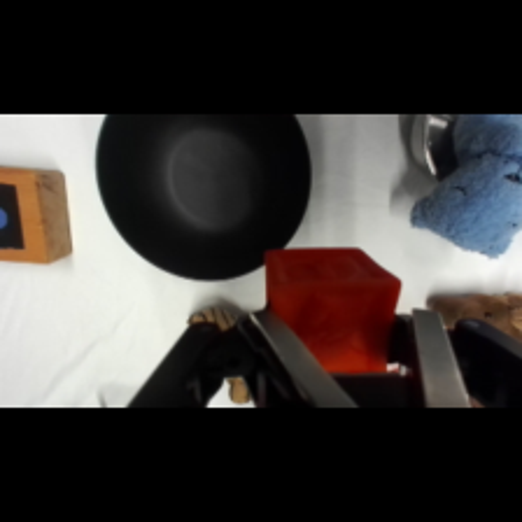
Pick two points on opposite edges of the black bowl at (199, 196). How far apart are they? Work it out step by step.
True size ≈ 17.2 cm
Edges: (103, 196), (308, 196)
Size in the image = 308 - 103 = 205 px
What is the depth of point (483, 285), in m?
0.333
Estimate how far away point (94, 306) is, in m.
0.332
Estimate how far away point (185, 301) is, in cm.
33.3
